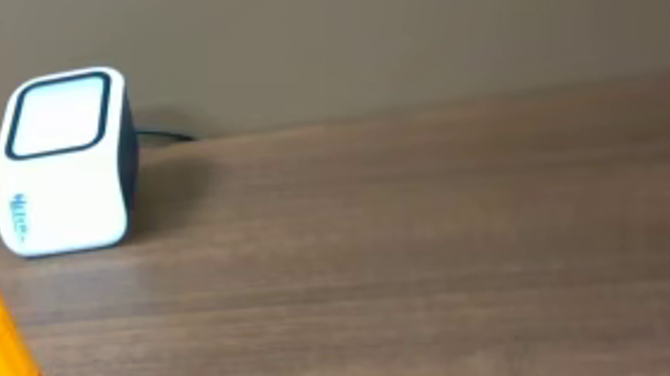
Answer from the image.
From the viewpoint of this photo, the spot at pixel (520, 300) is 408 mm away.
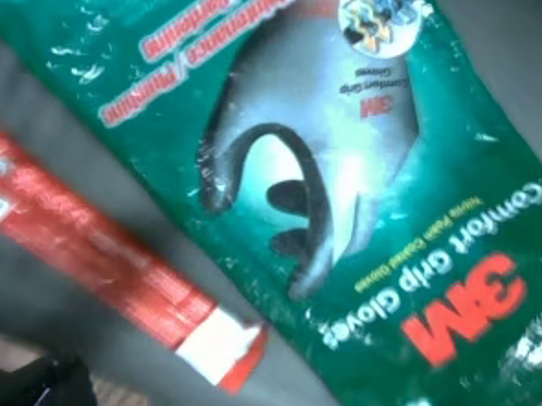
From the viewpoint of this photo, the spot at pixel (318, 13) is 199 mm away.
